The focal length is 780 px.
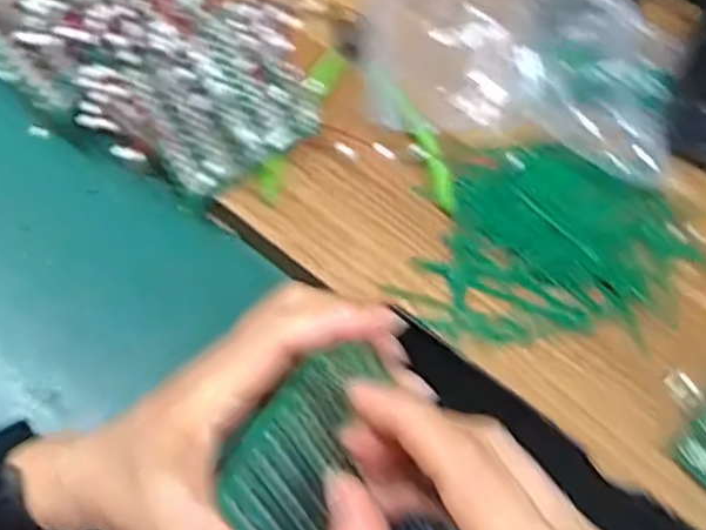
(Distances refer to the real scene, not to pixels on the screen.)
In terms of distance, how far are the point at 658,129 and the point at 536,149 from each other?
81 millimetres

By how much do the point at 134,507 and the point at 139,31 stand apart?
9.22 inches

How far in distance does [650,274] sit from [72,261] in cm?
32.4

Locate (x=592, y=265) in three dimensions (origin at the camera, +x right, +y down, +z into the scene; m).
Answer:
(0.129, -0.001, 0.434)

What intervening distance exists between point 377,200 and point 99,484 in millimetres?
216

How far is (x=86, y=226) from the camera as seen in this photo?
1.449 feet

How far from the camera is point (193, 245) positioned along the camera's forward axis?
444mm

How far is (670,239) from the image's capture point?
0.453 meters

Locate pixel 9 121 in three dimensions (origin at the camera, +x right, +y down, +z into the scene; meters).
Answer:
(-0.206, -0.086, 0.451)

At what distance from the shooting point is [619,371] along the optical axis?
41.4 centimetres

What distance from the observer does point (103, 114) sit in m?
0.387

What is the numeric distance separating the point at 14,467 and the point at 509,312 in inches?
9.88

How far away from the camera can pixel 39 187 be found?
0.444 metres

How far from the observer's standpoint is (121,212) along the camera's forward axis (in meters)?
0.446

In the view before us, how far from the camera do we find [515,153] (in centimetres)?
45.2

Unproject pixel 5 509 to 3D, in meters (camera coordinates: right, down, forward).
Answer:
(-0.140, 0.098, 0.312)

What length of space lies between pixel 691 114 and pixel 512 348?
189 millimetres

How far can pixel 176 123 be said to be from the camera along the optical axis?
40.1 centimetres
